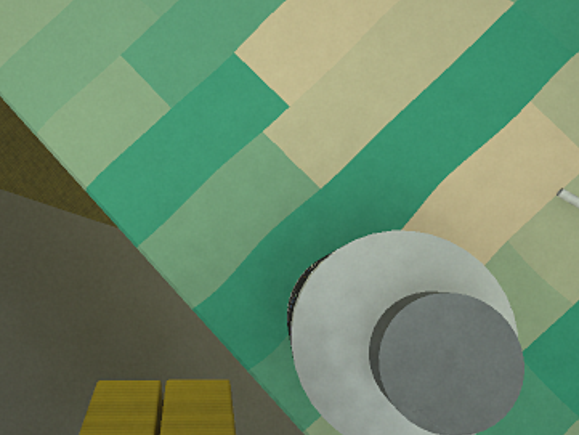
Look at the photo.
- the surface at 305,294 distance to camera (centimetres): 16.2
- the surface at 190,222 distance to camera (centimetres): 26.7
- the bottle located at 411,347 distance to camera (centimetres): 11.9
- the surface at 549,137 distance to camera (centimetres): 27.6
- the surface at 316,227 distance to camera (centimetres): 26.8
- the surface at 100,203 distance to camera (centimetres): 26.8
